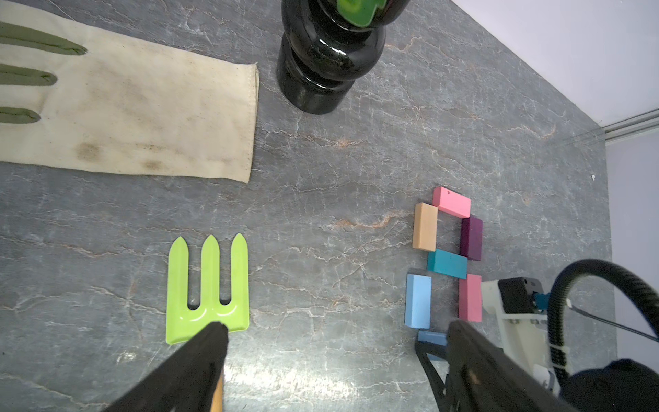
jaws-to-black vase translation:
0.1 cm to the left; 10.7 cm up; 18.0 cm forward
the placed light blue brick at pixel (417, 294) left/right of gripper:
right
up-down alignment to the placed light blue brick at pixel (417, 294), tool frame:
14.3 cm down
